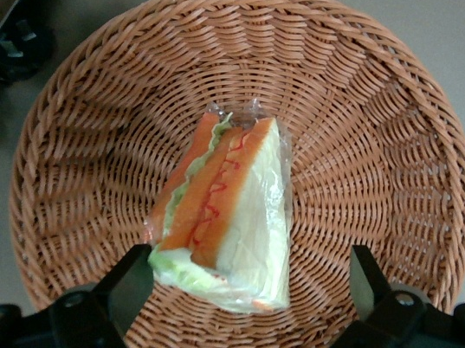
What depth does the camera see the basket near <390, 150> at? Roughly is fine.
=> 25 centimetres
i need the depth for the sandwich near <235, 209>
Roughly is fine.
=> 15 centimetres
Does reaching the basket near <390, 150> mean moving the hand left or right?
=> Right
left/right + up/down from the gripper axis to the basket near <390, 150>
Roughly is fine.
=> Right: 9 centimetres, up: 3 centimetres
